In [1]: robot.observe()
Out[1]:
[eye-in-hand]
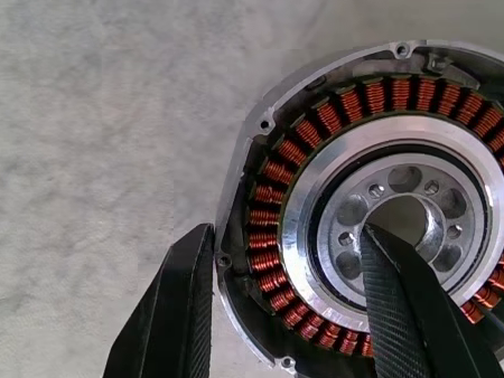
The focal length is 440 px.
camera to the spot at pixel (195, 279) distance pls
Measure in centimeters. 7.8 centimeters from the camera.
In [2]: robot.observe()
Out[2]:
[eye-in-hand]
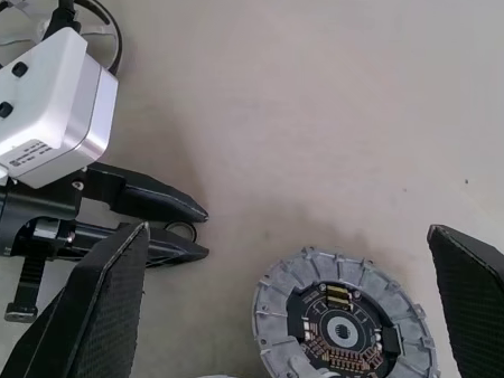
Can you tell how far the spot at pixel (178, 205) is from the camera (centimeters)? 23.1 centimeters.
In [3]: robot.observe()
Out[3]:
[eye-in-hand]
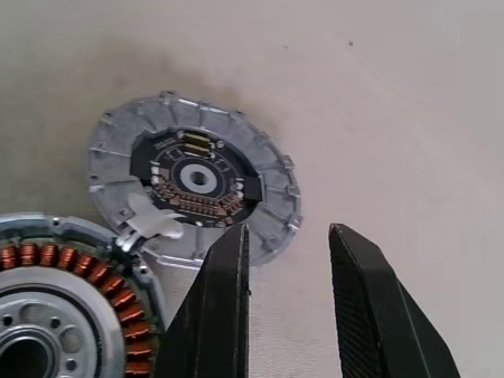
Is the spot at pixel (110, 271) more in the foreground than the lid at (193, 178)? Yes.
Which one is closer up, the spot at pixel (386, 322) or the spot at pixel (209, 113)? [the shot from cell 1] Closer: the spot at pixel (386, 322)
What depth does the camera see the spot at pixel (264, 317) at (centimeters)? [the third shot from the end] It's 11.0 centimeters away.
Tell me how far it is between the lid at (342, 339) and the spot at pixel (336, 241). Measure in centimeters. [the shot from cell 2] The distance is about 6.7 centimeters.
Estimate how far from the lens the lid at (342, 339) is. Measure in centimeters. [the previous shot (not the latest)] About 20.1 centimeters.
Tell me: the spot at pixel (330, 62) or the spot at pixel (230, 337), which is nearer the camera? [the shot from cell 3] The spot at pixel (230, 337).
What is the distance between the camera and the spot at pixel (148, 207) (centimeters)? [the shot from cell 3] About 14.9 centimeters.
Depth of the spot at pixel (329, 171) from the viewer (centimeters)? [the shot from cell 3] The depth is 22.3 centimeters.
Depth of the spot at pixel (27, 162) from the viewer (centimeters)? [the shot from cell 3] The spot at pixel (27, 162) sits about 17.3 centimeters away.
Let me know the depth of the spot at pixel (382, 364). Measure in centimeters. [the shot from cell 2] That's 19.9 centimeters.
